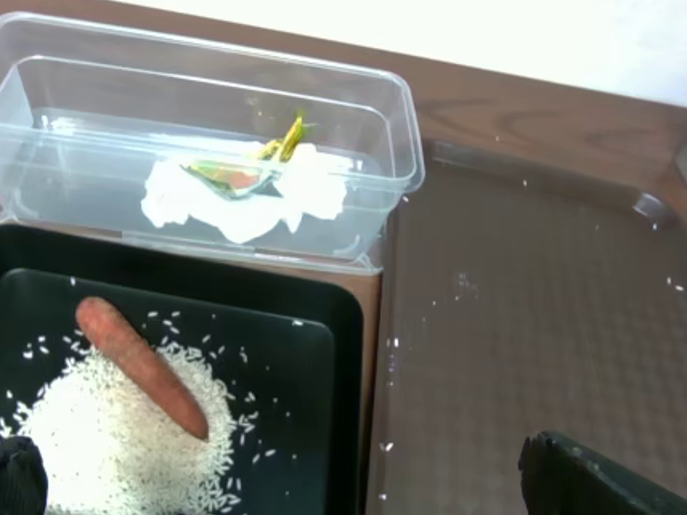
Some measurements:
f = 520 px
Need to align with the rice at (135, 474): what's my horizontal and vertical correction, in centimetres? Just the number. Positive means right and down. (-8.7, +17.3)
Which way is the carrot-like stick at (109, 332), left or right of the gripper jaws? left
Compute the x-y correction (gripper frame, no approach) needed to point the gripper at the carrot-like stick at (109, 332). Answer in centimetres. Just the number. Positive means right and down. (-10.9, +10.8)
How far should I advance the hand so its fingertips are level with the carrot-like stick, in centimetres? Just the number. 21.4
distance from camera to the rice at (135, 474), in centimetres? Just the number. 31.4
